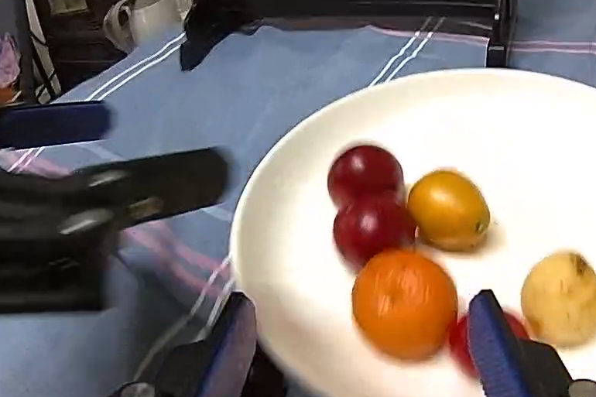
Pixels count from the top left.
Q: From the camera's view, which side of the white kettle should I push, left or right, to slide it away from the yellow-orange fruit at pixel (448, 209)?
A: Right.
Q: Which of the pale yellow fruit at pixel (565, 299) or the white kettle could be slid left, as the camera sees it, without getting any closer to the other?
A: The white kettle.
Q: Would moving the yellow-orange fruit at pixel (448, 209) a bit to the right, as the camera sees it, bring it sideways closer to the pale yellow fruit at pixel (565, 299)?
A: Yes.
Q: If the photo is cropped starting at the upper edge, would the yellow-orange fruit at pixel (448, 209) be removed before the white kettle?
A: No.
